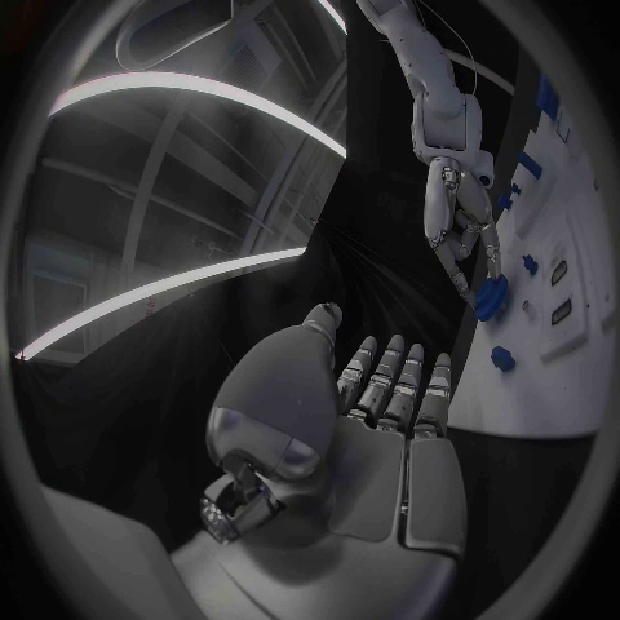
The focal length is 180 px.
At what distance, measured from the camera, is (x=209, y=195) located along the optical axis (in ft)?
5.978

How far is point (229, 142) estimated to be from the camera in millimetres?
1634

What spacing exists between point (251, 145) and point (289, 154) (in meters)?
0.664

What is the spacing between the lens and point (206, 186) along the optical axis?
1718 mm

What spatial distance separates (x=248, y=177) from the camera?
6.869ft

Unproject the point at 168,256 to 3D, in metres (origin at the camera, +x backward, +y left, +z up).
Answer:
(-1.824, 1.892, 0.578)

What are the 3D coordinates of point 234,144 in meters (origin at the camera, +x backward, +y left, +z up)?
(-1.693, 0.972, 1.658)

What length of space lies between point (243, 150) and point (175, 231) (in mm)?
1204

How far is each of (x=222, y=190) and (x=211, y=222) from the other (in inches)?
14.78

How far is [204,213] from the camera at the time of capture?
1.891 m

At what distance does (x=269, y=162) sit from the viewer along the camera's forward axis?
218.9cm

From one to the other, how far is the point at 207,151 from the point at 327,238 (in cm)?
163.4

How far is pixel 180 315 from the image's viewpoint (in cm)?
70.9

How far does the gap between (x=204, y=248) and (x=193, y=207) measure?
530 millimetres

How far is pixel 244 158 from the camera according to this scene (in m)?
1.904

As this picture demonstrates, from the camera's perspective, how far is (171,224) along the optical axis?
1643mm

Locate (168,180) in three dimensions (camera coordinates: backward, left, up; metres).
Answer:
(-1.313, 1.541, 1.121)

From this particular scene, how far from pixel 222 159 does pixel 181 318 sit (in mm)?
1861
